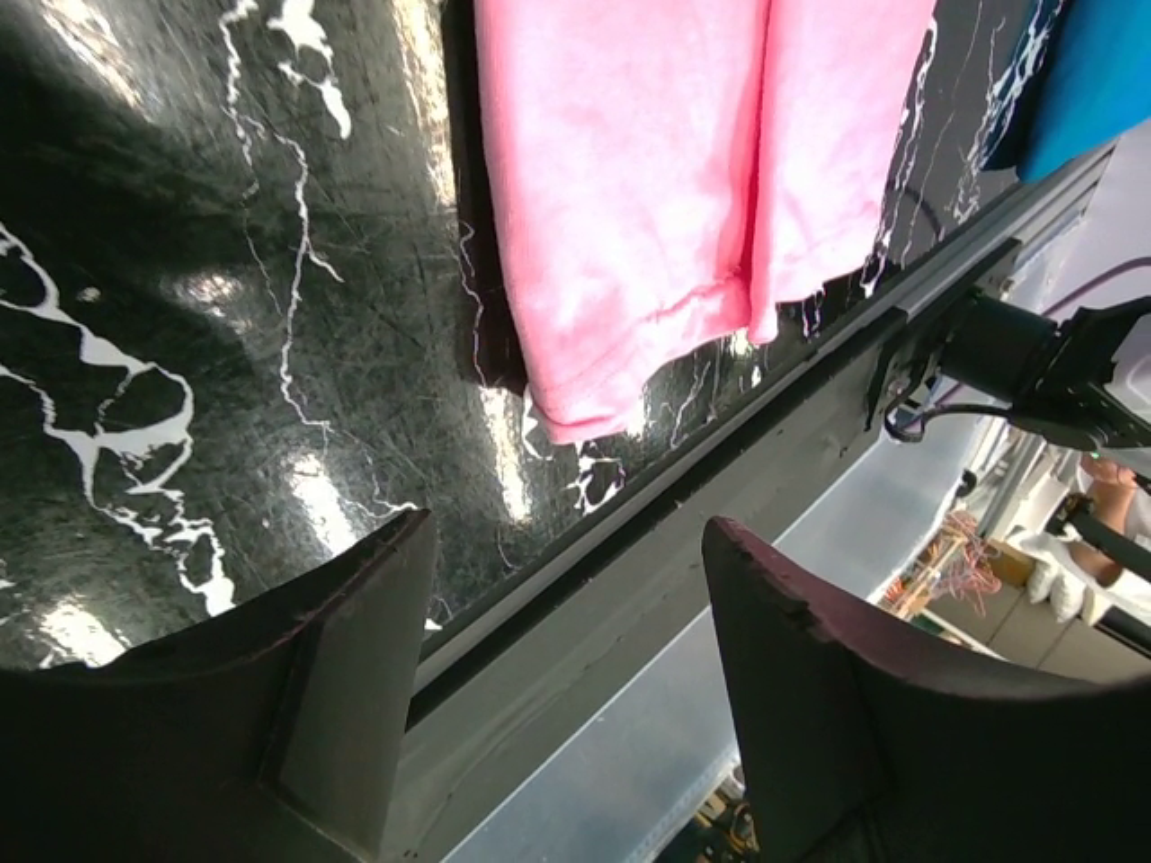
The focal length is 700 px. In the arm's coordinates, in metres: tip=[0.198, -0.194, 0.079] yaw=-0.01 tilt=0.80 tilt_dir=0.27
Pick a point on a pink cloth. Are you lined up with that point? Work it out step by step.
Pink cloth: pixel (689, 151)
Where the gripper would land if it went straight down: (387, 393)
Gap right in the image: about 0.111 m
Gap up in the image: about 0.043 m
Image right, in the arm's axes = (cos(yaw), sin(yaw)) = (cos(-0.01), sin(-0.01)) = (1.000, -0.010)
Image up, in the arm's axes = (-sin(yaw), cos(yaw)) = (0.010, 1.000)
Move = gap right * image right + gap up * image up = 0.111 * (1.000, -0.010) + 0.043 * (0.010, 1.000) = (0.111, 0.042) m
New position = tip + move = (0.198, -0.194) + (0.111, 0.042) = (0.309, -0.152) m
Distance to move = sqrt(0.111^2 + 0.042^2) = 0.119 m
Lined up (within 0.02 m)? 0.119 >= 0.02, so no
